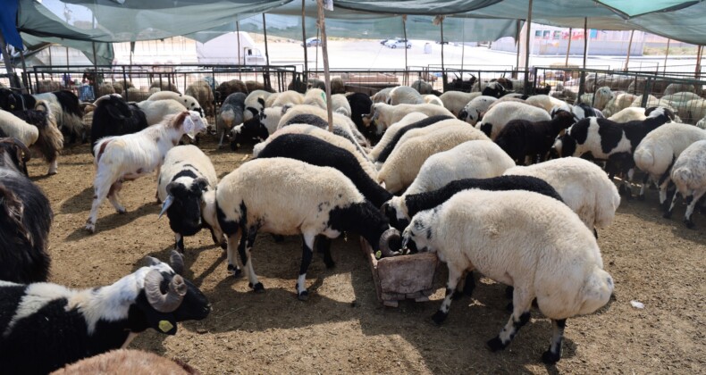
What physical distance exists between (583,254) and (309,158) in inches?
140

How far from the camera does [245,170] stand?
5062 mm

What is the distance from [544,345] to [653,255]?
2842 millimetres

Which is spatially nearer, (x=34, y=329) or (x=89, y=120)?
(x=34, y=329)

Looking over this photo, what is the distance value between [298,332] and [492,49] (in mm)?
52922

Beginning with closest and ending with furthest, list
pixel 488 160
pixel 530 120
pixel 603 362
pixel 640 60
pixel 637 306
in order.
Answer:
pixel 603 362 → pixel 637 306 → pixel 488 160 → pixel 530 120 → pixel 640 60

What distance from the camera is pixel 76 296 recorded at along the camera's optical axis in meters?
3.31

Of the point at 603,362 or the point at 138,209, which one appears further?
the point at 138,209

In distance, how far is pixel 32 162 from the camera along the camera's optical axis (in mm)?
10438

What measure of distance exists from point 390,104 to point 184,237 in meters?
8.16

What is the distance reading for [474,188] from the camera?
190 inches

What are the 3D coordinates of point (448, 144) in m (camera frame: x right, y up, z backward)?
(1.42, 0.65, -6.93)

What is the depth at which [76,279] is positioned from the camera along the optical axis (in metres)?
5.29

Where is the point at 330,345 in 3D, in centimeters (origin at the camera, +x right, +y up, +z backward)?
(-20, -142, -418)

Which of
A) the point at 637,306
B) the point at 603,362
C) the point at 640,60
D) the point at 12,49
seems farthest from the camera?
the point at 640,60

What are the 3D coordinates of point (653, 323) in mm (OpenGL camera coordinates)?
(2964, -1343, -4586)

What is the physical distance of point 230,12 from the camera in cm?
1047

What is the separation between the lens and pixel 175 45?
137ft

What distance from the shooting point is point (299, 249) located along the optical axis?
6184 mm

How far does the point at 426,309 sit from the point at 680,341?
233 cm

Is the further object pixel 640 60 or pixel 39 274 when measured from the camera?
pixel 640 60

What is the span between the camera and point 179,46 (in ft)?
136

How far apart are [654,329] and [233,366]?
13.0 feet
